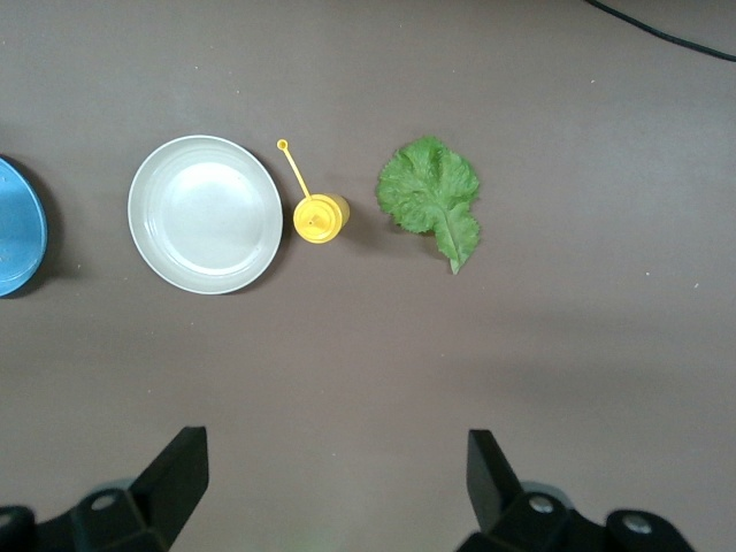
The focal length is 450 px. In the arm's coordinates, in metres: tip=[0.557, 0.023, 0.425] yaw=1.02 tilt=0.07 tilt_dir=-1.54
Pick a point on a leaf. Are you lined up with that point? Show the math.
Leaf: pixel (428, 184)
Going straight down, the gripper lands at: (377, 274)
Offset right in the picture ≈ 0.065 m
Offset up in the picture ≈ 0.112 m
Picture right, in the arm's axes = (cos(yaw), sin(yaw)) = (cos(1.02), sin(1.02)) = (0.523, 0.852)
Picture up, in the arm's axes = (-sin(yaw), cos(yaw)) = (-0.852, 0.523)
Move = offset right × picture right + offset up × picture up = 0.065 × (0.523, 0.852) + 0.112 × (-0.852, 0.523) = (-0.061, 0.114) m
Goal = tip + move = (0.557, 0.023) + (-0.061, 0.114) = (0.496, 0.137) m
Distance to move = √((-0.061)² + 0.114²) = 0.129 m
Lined up (within 0.02 m)? 0.129 ≥ 0.02, so no
